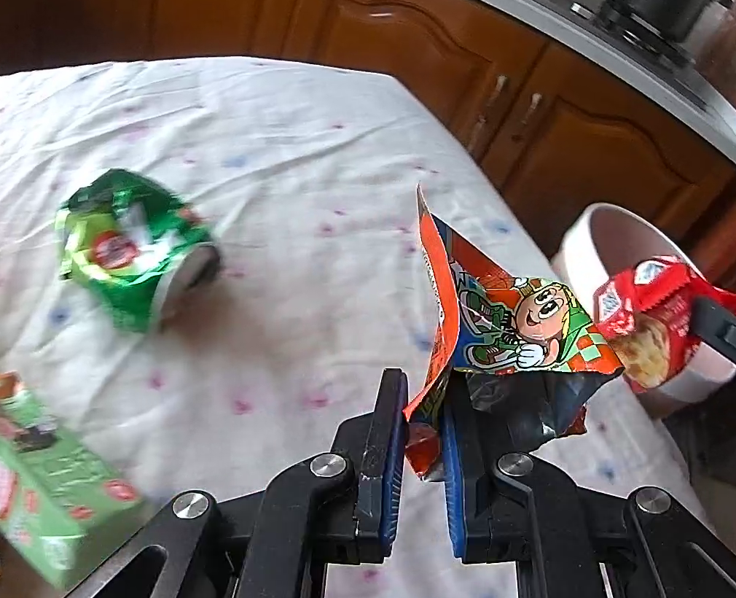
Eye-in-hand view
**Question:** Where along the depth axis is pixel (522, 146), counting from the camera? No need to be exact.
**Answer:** about 31 in

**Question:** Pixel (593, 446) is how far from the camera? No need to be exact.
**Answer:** about 9 in

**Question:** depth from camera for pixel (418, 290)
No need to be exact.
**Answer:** about 11 in

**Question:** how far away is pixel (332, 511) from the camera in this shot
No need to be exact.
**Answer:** about 3 in

